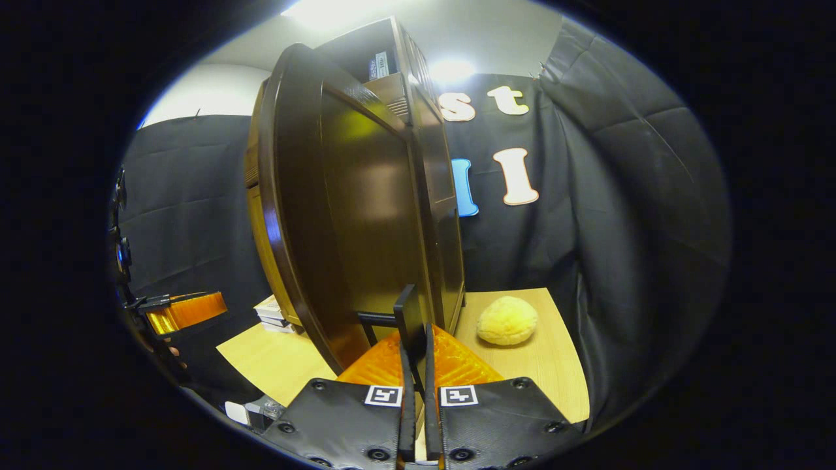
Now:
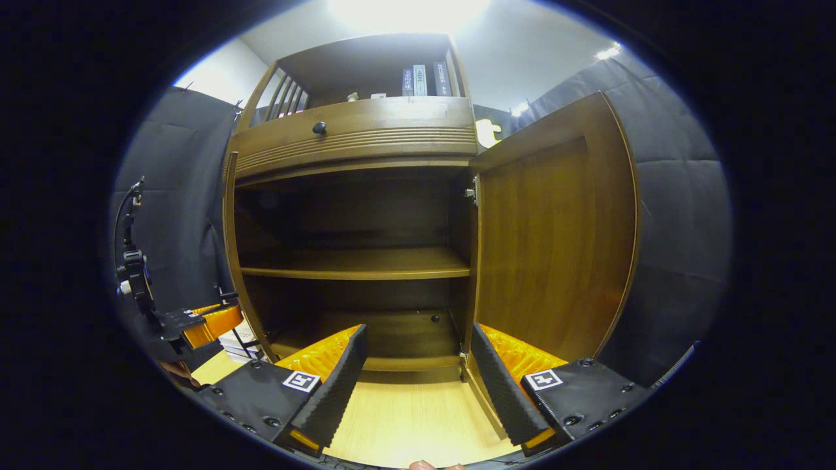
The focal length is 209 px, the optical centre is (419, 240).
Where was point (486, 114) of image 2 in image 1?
[505, 81]
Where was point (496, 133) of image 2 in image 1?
[517, 98]
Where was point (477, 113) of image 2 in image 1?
[494, 81]
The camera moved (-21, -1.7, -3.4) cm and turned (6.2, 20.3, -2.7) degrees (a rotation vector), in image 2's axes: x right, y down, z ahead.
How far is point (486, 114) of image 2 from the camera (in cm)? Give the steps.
Same point in image 1: (505, 81)
Lens distortion: too large to triangulate
Depth: about 103.8 cm
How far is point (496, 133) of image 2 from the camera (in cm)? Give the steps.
Same point in image 1: (517, 98)
Lens distortion: too large to triangulate
Depth: about 102.6 cm
